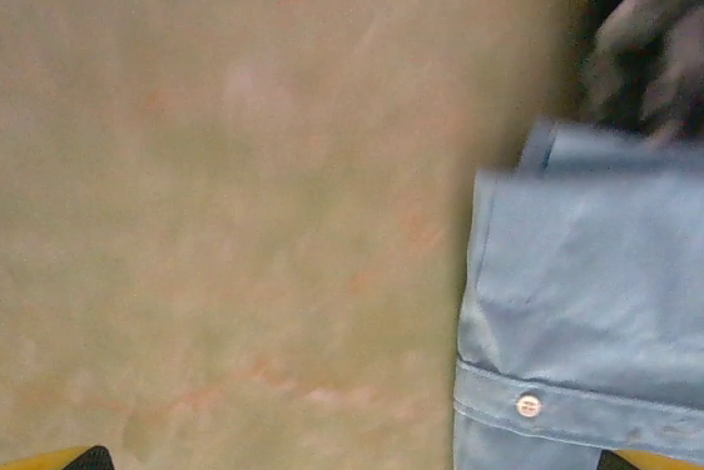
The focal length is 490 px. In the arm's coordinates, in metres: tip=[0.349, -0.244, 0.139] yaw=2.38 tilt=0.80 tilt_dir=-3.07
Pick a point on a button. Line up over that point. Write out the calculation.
Button: pixel (529, 405)
Where the gripper would land: (176, 372)
Error right in the picture ~ 0.171 m
Error up in the picture ~ -0.022 m
Picture right, in the arm's axes = (cos(yaw), sin(yaw)) = (cos(2.38), sin(2.38)) = (-0.724, 0.690)
Picture up, in the arm's axes = (-sin(yaw), cos(yaw)) = (-0.690, -0.724)
Move = error right * picture right + error up * picture up = 0.171 * (-0.724, 0.690) + (-0.022) * (-0.690, -0.724) = (-0.109, 0.134) m
Goal = tip + move = (0.349, -0.244) + (-0.109, 0.134) = (0.240, -0.110) m
Distance to move = sqrt((-0.109)**2 + 0.134**2) = 0.173 m
Lined up before the move (within 0.02 m)? 0.173 >= 0.02, so no
